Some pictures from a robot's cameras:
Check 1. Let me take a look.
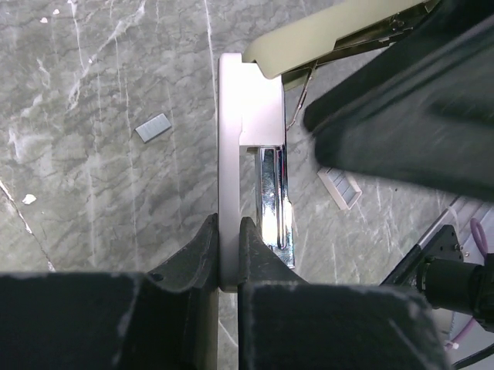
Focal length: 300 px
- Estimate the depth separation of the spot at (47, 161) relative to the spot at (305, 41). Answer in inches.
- Around 2.6 inches deeper.
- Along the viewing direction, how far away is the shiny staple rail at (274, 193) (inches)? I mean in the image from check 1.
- 5.2 inches or so.
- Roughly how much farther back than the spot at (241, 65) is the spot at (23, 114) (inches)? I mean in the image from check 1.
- 2.6 inches, approximately.
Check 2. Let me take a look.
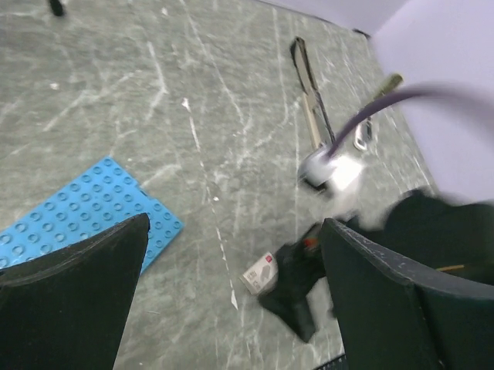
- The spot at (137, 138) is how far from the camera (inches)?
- Close to 16.3 inches.
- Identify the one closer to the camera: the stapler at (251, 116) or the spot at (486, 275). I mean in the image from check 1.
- Looks like the stapler at (251, 116).
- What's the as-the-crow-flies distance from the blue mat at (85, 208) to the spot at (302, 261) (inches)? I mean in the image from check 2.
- ~9.5 inches
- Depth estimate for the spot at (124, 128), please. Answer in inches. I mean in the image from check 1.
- Somewhere near 8.9 inches.
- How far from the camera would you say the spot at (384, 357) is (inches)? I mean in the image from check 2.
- Somewhere near 3.2 inches.
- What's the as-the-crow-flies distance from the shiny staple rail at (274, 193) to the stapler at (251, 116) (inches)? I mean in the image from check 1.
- roughly 1.3 inches
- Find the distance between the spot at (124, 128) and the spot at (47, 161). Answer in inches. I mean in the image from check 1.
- It's about 2.2 inches.
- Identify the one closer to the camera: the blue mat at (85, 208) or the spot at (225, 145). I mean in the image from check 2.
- That's the blue mat at (85, 208).
